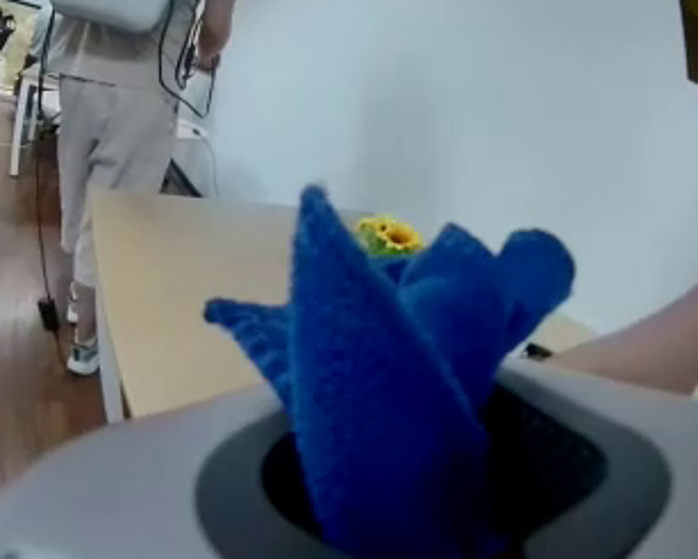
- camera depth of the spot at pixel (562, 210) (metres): 0.85
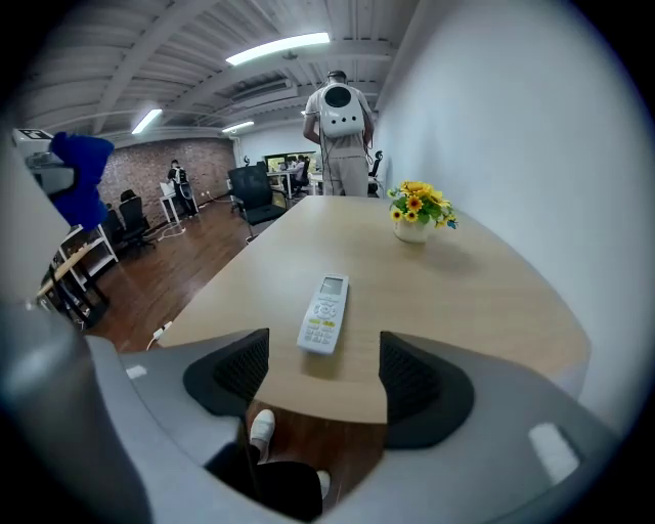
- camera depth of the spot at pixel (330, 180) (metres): 1.08
